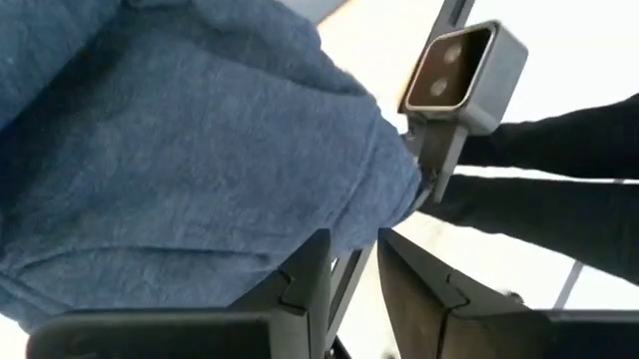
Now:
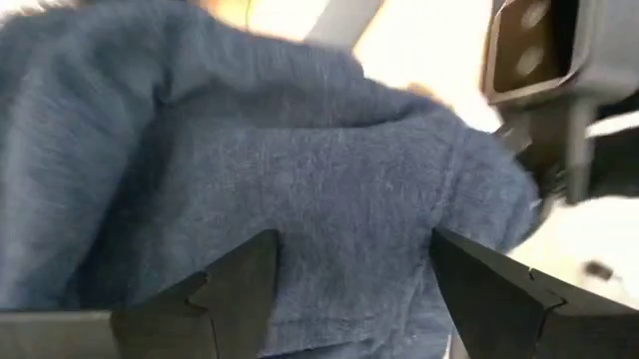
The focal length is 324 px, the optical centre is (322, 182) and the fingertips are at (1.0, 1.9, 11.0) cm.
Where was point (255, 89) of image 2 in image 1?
[223, 25]
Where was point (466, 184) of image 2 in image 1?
[381, 155]
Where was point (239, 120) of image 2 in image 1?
[202, 46]
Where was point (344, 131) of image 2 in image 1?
[292, 83]
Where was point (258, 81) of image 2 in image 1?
[228, 19]
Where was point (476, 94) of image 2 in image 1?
[395, 102]
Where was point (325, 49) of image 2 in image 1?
[296, 13]
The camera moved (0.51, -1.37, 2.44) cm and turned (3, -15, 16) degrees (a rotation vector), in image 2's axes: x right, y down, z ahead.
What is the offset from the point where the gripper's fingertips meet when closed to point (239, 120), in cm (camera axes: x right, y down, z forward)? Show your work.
In image 1: (202, 46)
Lens distortion: small
Without the rotation = (202, 46) rotated by (-3, 15, -16) degrees = (265, 98)
Disparity in x = 265 - 239 = 26 px
Pixels from centre = 265 - 322 = -57 px
Depth = (focal length * move right - pixels from centre * move ahead) / disparity = (324 * 0.51 - (-57) * 2.44) / 26 = (165.24 - (-139.08)) / 26 = 304.32 / 26 = 11.7 cm
Right of the camera = (x - centre x) * depth / focal length = (239 - 322) * 11.7 / 324 = -3.0 cm
Down from the camera = (y - centre y) * depth / focal length = (120 - 182) * 11.7 / 324 = -2.2 cm
From the fingertips = (right, down, depth) - fingertips = (-3.0, -2.2, 11.7) - (1.0, 1.9, 11.0) = (-4.0, -4.1, 0.7) cm
Is that point where the fingertips would close? no
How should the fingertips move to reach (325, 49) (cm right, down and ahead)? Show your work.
In image 1: (296, 13)
Lens distortion: small, but the point shifts too little to triangulate reliably
Depth: about 11.1 cm
Right of the camera = (x - centre x) * depth / focal length = (325 - 322) * 11.1 / 324 = 0.1 cm
Down from the camera = (y - centre y) * depth / focal length = (49 - 182) * 11.1 / 324 = -4.6 cm
From the fingertips = (right, down, depth) - fingertips = (0.1, -4.6, 11.1) - (1.0, 1.9, 11.0) = (-0.9, -6.5, 0.1) cm
Is that point where the fingertips would close? no
